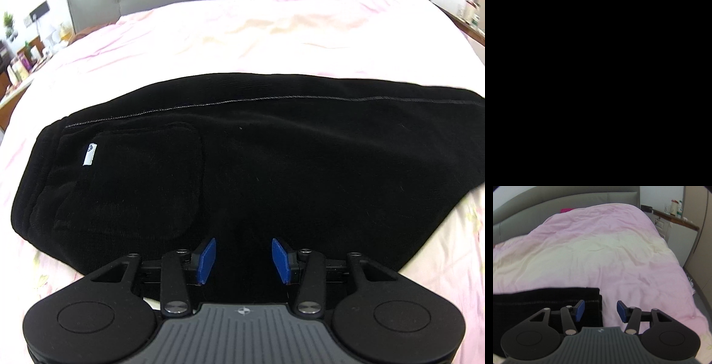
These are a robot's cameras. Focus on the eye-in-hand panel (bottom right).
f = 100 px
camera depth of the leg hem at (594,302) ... 21.3 centimeters
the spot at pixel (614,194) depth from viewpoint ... 71.2 centimeters
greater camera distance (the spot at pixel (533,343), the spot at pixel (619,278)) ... the spot at pixel (619,278)
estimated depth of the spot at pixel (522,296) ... 23.1 centimeters
